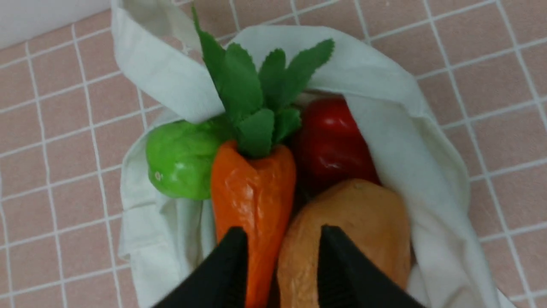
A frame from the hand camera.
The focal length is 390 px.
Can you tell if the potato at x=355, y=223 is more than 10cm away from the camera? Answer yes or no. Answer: yes
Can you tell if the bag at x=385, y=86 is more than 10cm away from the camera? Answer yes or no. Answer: yes
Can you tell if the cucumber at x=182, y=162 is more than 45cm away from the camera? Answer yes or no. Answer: no
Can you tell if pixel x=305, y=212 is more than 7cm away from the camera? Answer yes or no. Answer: yes
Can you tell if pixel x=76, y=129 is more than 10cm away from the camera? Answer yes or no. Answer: yes
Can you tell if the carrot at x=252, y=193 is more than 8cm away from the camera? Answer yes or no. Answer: yes
